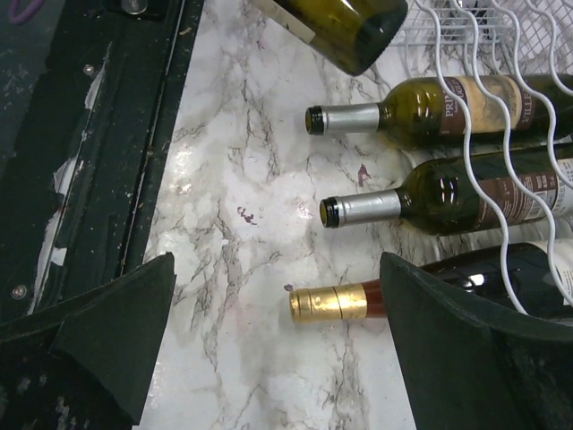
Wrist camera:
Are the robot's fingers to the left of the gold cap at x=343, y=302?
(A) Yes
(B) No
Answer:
(A)
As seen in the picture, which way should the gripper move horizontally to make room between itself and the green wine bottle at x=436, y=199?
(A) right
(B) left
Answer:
(B)
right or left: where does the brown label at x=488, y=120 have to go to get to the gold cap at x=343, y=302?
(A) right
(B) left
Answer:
(B)
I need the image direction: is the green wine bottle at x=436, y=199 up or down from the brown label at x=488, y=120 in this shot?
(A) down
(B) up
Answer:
(A)
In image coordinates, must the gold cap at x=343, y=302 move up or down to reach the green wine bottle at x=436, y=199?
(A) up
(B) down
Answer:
(A)
